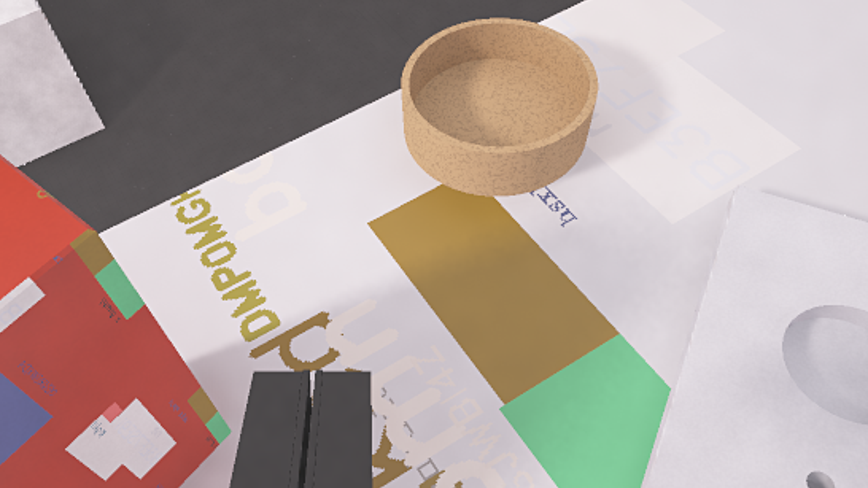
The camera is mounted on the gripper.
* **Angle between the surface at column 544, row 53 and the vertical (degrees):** 0°
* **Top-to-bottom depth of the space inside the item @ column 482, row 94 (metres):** 0.016 m
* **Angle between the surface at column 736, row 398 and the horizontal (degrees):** 0°
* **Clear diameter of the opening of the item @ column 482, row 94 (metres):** 0.061 m
